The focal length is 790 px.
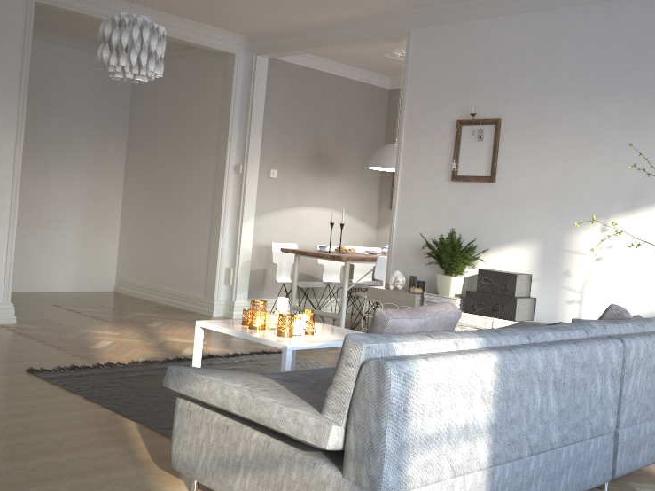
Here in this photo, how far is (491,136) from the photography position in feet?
18.7

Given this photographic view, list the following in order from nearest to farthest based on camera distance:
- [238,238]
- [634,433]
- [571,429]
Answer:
[571,429] < [634,433] < [238,238]

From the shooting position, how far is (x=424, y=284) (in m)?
5.97

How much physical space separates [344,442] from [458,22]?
438 centimetres

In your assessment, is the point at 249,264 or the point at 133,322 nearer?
the point at 133,322

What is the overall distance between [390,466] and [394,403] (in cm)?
18

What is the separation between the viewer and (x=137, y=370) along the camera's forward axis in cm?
506

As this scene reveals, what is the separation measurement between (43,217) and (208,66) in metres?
2.47

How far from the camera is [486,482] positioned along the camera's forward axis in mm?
2600

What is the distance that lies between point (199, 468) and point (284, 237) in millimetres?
5630

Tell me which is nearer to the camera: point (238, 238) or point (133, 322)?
point (133, 322)

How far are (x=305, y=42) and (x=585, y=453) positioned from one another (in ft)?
16.7

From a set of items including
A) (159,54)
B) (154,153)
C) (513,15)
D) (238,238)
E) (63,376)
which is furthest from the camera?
(154,153)

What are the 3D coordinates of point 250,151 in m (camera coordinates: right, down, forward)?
(-0.76, -0.94, 7.81)

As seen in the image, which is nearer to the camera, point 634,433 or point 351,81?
point 634,433

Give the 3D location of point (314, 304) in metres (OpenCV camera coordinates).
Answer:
(-0.15, 0.65, 8.75)

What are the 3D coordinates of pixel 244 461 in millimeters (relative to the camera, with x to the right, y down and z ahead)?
(-281, 729, 2682)

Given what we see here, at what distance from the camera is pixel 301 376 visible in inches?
125

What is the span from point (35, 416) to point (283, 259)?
14.1 feet

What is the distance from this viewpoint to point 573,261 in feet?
17.1

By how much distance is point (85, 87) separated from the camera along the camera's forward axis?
29.0ft

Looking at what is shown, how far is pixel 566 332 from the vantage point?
123 inches

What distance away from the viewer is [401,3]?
6.03 metres
